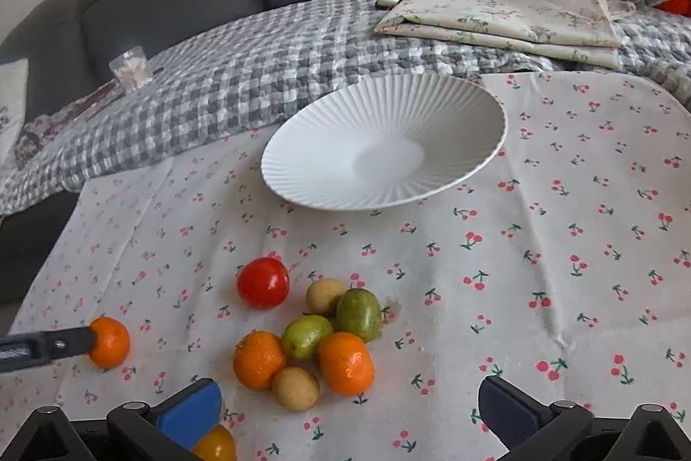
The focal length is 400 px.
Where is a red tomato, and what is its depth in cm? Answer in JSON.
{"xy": [263, 279], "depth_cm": 27.6}
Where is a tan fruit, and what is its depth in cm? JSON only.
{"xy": [296, 387], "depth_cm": 22.2}
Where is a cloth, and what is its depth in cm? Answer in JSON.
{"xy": [546, 10], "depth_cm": 40.8}
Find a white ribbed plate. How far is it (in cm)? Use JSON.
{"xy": [385, 141], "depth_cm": 37.8}
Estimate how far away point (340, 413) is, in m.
0.23
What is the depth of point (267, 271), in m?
0.28
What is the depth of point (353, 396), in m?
0.23
